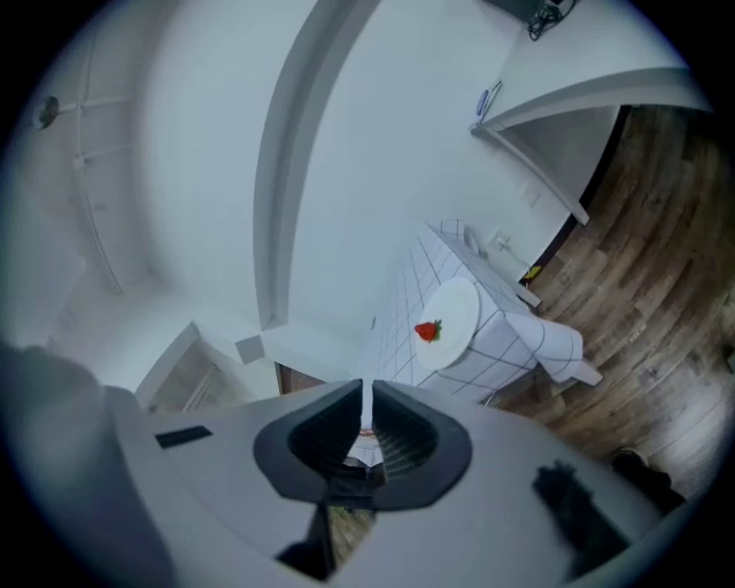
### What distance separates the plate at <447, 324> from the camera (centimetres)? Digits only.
25.6

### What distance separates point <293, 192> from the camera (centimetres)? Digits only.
70.4

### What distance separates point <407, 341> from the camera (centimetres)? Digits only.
38.0

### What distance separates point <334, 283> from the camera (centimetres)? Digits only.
97.5

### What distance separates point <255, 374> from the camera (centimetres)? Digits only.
190.2

